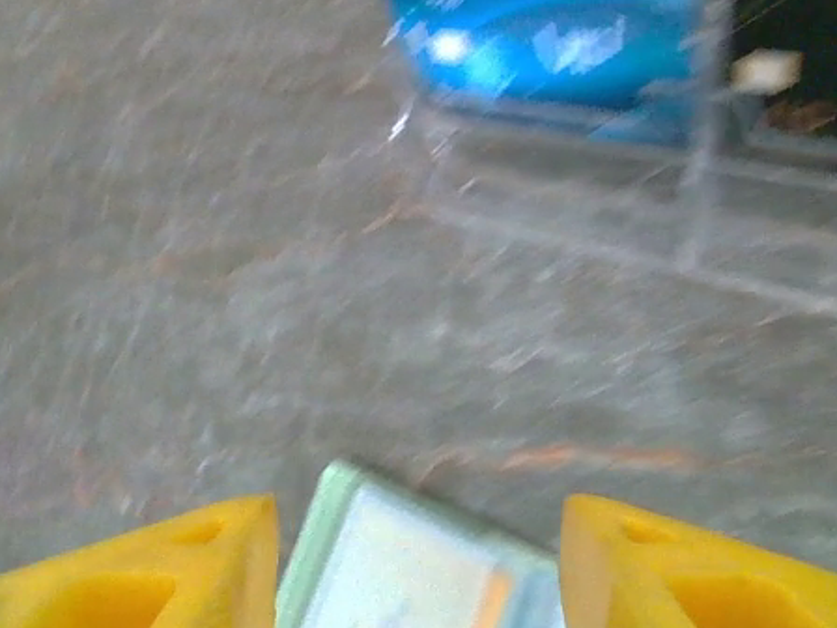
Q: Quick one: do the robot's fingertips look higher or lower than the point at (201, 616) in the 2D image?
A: Higher
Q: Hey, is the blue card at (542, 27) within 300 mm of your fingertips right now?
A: Yes
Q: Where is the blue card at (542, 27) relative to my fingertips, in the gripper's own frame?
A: 33 mm to the right / 41 mm up / 138 mm forward
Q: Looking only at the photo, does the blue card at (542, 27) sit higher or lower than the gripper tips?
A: Higher
